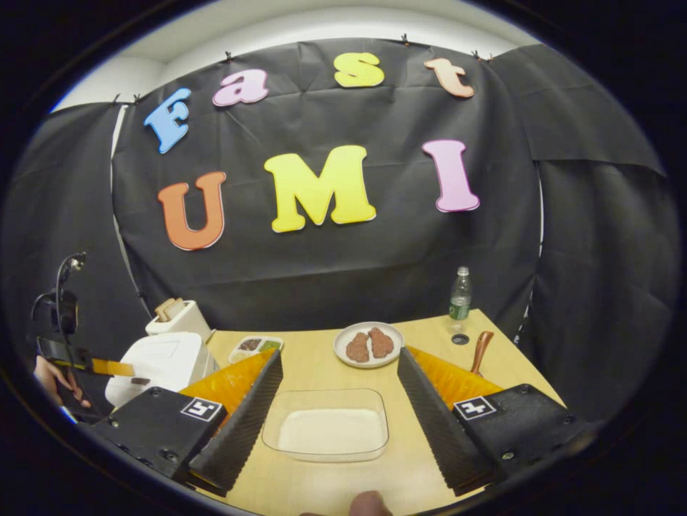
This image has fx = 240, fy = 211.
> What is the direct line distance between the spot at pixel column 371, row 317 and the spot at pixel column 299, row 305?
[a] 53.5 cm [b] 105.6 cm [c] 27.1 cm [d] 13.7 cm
[c] 27.1 cm
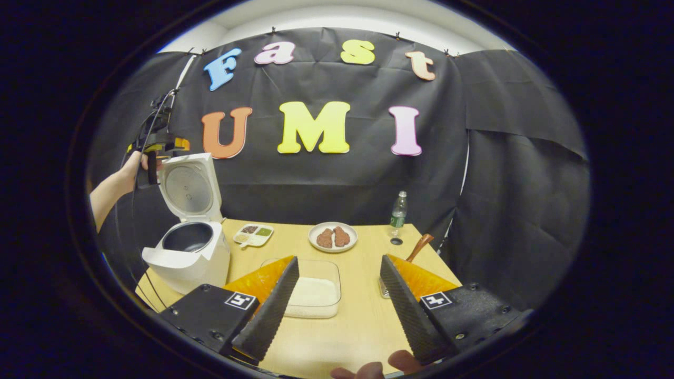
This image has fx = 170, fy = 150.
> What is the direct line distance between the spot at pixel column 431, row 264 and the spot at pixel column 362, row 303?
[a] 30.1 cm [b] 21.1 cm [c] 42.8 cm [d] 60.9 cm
[a] 30.1 cm
